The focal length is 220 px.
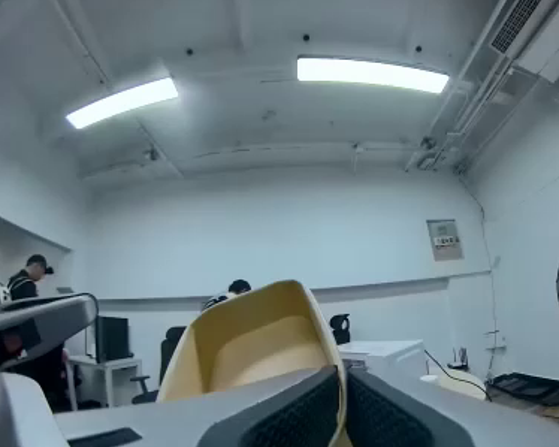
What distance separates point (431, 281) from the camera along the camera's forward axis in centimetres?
227.4

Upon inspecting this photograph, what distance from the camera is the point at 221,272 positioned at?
2638mm

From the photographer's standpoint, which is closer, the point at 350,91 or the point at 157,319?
the point at 350,91

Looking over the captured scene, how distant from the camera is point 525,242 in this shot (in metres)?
1.552

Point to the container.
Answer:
(247, 337)

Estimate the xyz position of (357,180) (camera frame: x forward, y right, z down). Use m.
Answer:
(2.842, 1.009, -0.593)

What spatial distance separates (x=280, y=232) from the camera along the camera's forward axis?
106.78 inches

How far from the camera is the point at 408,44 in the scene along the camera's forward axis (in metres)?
1.624

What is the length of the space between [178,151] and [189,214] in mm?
895

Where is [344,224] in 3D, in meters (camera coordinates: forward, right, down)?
(2.624, 0.769, 0.010)

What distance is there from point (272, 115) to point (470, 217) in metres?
2.925

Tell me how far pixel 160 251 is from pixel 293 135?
2.197m

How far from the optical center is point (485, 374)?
1620 mm

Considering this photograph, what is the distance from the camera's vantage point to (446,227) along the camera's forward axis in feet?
7.859

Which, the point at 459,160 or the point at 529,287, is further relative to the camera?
the point at 459,160

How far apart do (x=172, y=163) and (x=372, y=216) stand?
258.7 cm

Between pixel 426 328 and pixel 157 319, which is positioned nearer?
pixel 426 328

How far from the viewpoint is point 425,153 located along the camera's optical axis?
2565 millimetres
